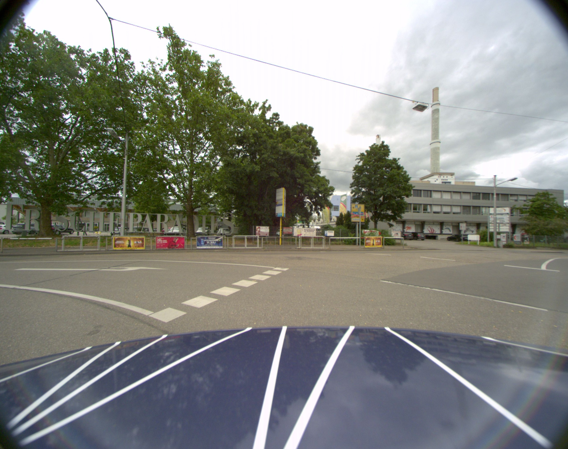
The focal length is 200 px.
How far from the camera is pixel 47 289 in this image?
5137 mm

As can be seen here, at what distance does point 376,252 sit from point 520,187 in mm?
59101

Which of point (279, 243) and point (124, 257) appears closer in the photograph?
point (124, 257)

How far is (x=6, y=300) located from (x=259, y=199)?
54.2 feet

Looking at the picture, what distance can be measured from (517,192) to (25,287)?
2942 inches

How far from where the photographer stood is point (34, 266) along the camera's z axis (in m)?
8.13

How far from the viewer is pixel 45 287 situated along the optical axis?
526cm

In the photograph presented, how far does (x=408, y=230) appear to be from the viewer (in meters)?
46.4

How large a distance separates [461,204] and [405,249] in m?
40.4

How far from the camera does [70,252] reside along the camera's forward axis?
41.6 feet

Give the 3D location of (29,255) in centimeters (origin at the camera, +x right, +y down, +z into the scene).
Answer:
(-1513, 173, 1181)

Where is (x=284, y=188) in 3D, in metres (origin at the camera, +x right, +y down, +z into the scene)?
(-0.02, -3.61, 18.72)

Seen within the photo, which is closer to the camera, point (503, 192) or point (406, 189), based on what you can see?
point (406, 189)

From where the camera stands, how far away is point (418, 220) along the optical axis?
45.4 meters

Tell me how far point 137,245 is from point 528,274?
20.5 metres

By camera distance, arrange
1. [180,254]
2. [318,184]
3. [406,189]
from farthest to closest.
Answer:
[406,189] → [318,184] → [180,254]

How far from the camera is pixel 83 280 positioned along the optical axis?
5987 millimetres

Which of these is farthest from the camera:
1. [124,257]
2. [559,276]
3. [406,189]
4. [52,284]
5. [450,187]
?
[450,187]

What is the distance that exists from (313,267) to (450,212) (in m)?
52.1

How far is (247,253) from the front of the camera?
13.6 meters

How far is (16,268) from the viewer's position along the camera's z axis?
7715 mm

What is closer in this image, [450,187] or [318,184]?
[318,184]

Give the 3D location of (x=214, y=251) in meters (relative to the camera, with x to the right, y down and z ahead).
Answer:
(-5.18, 1.81, 14.65)
